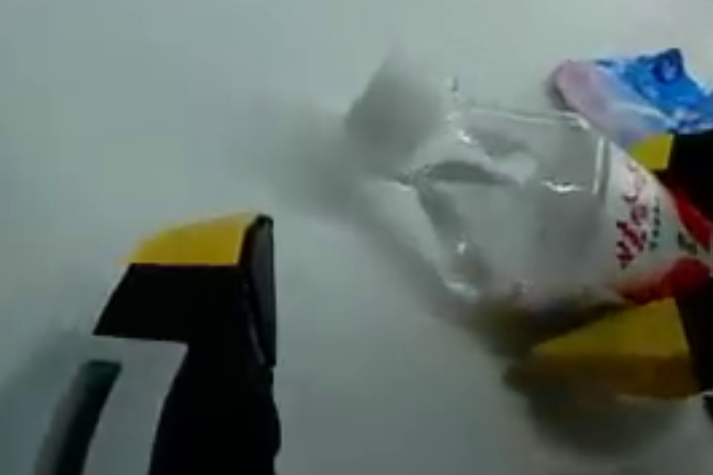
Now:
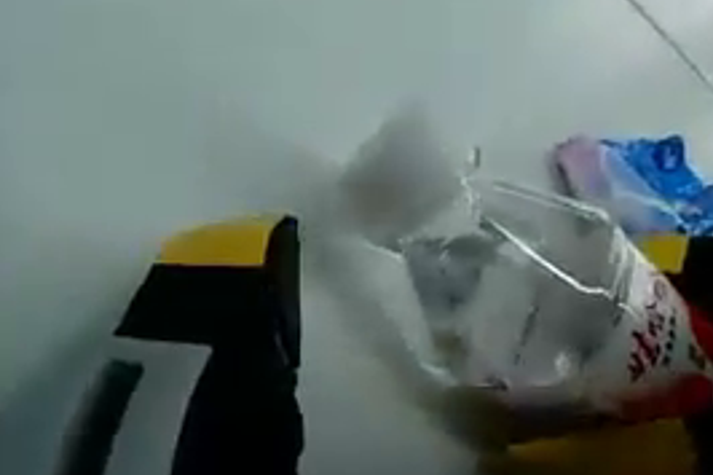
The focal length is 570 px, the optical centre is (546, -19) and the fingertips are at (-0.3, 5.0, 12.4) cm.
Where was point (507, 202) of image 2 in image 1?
[497, 124]
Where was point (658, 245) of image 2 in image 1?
[645, 146]
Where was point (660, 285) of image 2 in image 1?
[641, 178]
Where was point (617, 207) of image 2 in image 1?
[612, 119]
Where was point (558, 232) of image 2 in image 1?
[545, 144]
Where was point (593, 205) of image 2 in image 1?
[577, 114]
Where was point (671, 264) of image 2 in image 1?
[658, 162]
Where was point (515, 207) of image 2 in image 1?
[504, 128]
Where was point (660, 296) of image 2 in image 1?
[640, 188]
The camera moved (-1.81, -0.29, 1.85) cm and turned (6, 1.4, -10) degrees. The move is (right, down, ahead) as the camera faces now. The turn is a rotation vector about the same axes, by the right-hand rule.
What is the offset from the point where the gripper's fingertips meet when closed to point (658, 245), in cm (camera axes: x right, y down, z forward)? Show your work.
Same point in image 1: (645, 146)
Lens distortion: too large to triangulate
Estimated depth ≈ 17.2 cm
Right of the camera ≈ 3.7 cm
Down from the camera ≈ 8.7 cm
From the fingertips = (right, down, depth) − fingertips = (3.7, 8.7, 17.2) − (-0.3, 5.0, 12.4) = (4.0, 3.7, 4.8) cm
Between the fingers? no
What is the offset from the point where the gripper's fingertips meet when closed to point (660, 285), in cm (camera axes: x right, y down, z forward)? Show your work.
Same point in image 1: (641, 178)
Lens distortion: too large to triangulate
Estimated depth ≈ 13.4 cm
Right of the camera ≈ 3.0 cm
Down from the camera ≈ 8.1 cm
From the fingertips = (right, down, depth) − fingertips = (3.0, 8.1, 13.4) − (-0.3, 5.0, 12.4) = (3.3, 3.1, 1.0) cm
Between the fingers? no
